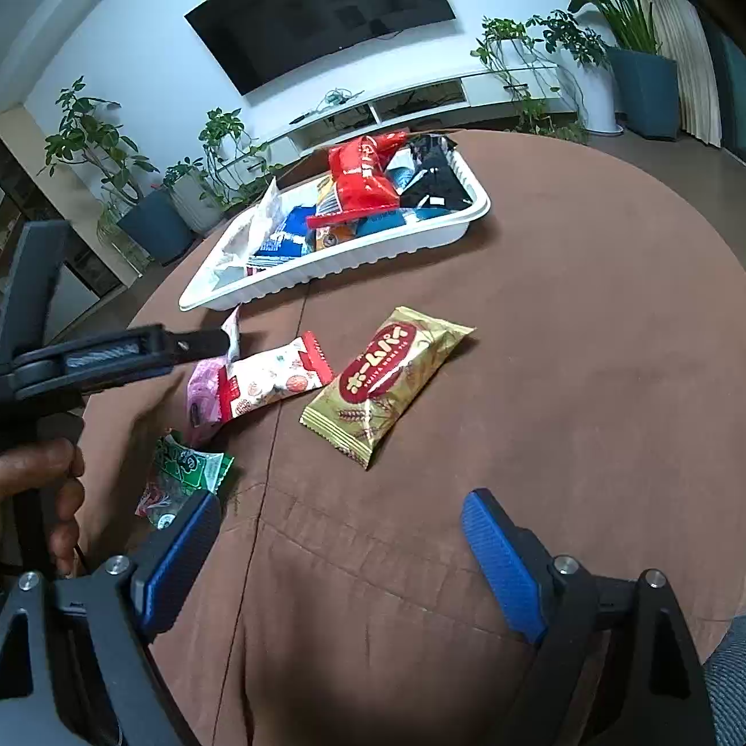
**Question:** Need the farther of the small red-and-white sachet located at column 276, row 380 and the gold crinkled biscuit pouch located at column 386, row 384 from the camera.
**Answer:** My answer is the small red-and-white sachet.

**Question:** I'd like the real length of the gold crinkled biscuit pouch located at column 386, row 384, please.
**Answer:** I'd put the gold crinkled biscuit pouch located at column 386, row 384 at 8.7 cm.

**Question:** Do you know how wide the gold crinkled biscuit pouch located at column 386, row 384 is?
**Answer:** Roughly 3.6 cm.

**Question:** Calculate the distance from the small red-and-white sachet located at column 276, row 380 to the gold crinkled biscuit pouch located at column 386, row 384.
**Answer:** The distance is about 7.6 cm.

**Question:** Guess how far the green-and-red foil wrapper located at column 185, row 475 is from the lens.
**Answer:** Close to 19.3 cm.

